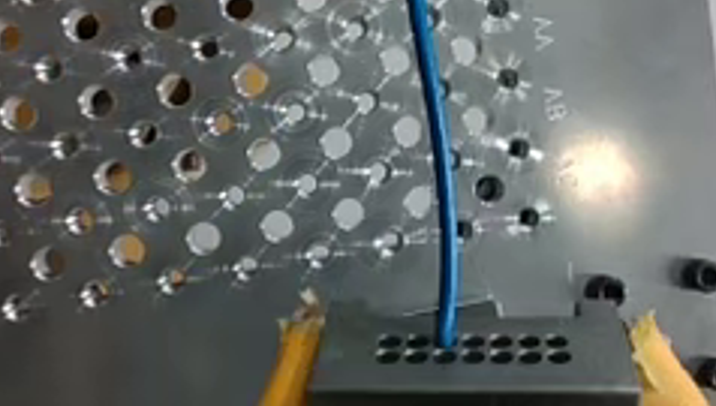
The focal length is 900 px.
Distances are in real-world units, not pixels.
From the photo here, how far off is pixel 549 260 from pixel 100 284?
0.405 feet

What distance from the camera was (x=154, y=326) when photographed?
0.829 feet

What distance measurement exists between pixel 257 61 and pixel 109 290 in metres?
0.073

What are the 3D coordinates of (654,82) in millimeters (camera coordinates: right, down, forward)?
(85, -35, 255)

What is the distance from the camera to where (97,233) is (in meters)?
0.251

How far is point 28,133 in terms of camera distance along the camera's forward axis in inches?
9.78

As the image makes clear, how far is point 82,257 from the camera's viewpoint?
0.823ft

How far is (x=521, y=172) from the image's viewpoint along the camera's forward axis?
0.835 ft

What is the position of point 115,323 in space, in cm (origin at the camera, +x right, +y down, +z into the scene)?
(-6.5, 3.3, 25.2)

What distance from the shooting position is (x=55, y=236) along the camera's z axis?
9.85 inches

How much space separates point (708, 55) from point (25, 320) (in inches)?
7.99

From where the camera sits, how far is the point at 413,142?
0.828 ft

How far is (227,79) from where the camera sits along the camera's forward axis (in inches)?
9.83

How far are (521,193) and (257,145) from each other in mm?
75
